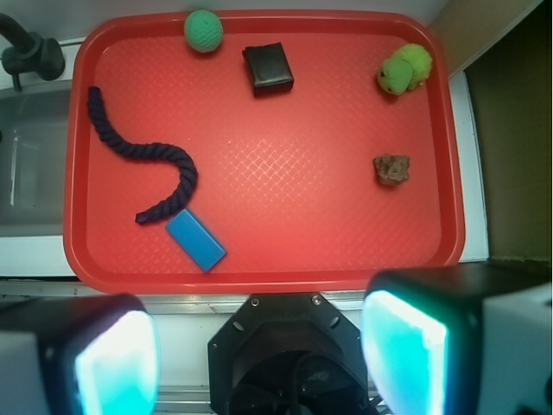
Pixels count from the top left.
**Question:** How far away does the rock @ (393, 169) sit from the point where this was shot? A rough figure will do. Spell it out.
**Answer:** twenty-eight centimetres

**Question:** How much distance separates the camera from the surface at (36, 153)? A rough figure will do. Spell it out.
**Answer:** thirty centimetres

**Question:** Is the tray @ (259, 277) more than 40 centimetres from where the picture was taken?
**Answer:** no

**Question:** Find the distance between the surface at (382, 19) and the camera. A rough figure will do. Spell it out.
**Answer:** thirty centimetres

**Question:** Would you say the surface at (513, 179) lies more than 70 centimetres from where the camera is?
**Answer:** no

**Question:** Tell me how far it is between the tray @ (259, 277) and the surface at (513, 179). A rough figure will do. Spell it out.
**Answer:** twenty-eight centimetres

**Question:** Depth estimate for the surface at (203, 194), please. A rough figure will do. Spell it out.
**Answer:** thirty centimetres

